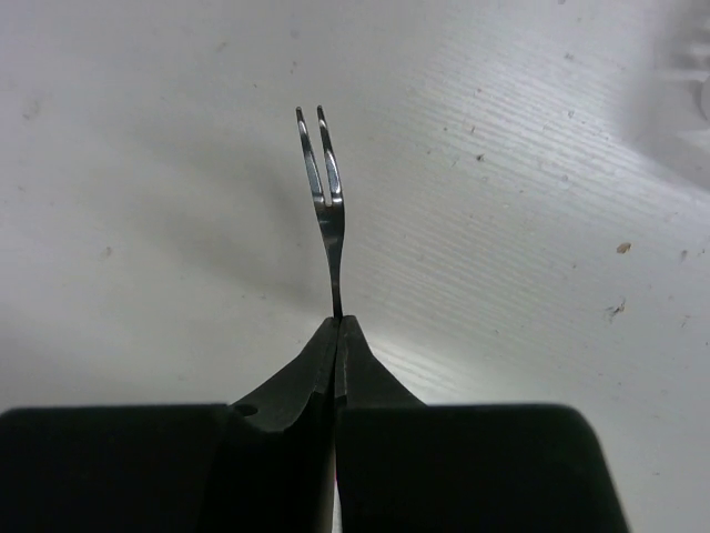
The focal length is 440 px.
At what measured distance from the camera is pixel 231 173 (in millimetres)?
181

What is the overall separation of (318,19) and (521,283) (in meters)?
0.133

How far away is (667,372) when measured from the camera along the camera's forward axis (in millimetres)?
190

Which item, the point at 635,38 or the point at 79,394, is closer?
the point at 635,38

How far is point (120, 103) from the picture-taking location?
0.581 feet

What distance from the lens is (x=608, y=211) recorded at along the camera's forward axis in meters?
0.175

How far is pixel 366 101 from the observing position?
6.75 inches

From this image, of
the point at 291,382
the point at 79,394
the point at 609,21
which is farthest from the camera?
the point at 79,394

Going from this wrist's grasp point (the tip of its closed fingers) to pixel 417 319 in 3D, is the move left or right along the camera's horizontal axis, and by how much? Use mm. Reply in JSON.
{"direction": "right", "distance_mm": 31}

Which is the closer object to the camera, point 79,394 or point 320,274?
point 320,274

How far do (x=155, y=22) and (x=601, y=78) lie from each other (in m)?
0.173

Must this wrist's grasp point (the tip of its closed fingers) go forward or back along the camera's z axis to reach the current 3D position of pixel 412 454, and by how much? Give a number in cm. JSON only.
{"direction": "back", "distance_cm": 11.8}

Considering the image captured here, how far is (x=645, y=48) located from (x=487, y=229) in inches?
3.42

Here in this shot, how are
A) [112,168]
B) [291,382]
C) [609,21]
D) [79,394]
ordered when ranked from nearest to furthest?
[291,382] < [609,21] < [112,168] < [79,394]

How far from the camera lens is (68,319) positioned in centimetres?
20.1

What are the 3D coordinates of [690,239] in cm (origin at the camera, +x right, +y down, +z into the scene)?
(13.6, -1.2, 17.6)

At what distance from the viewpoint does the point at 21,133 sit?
0.182 m

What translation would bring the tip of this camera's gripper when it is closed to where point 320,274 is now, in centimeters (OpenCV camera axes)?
(-1.1, -1.7, 3.9)

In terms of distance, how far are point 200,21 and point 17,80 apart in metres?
0.081

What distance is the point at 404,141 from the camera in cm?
17.4

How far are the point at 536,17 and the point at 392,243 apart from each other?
0.330ft

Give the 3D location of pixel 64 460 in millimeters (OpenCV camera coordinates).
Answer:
(-21, 14, 31)

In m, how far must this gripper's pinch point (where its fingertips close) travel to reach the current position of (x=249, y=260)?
0.062

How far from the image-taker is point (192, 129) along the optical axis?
178mm

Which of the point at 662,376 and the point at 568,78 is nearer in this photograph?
the point at 568,78

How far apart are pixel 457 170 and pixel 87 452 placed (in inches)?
6.48

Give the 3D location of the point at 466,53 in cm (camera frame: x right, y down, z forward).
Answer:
(4.2, -8.2, 16.5)
